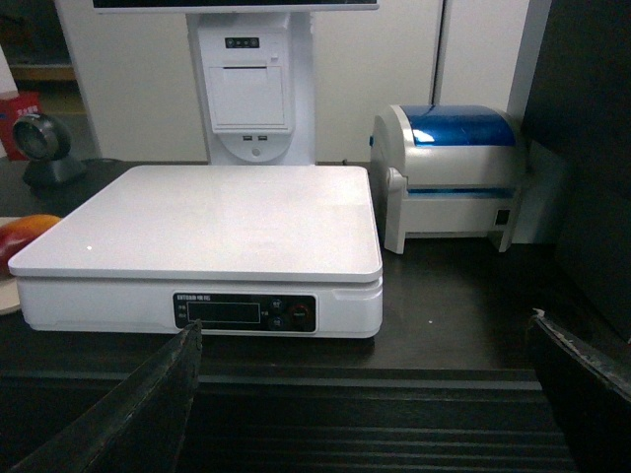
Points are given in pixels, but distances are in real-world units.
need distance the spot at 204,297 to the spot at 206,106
approx. 39cm
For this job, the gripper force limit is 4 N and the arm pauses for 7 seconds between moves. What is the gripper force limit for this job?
The gripper force limit is 4 N.
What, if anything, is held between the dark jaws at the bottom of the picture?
nothing
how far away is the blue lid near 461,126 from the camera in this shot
approx. 49cm
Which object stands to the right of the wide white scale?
the white machine with a blue cover
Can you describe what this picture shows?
A wide white scale with a flat top and a dark control panel sits on a dark surface, with an upright white unit behind it, a white machine with a blue cover to its right, and a gripper's dark jaws in the foreground.
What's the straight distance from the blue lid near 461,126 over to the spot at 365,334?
approx. 29cm
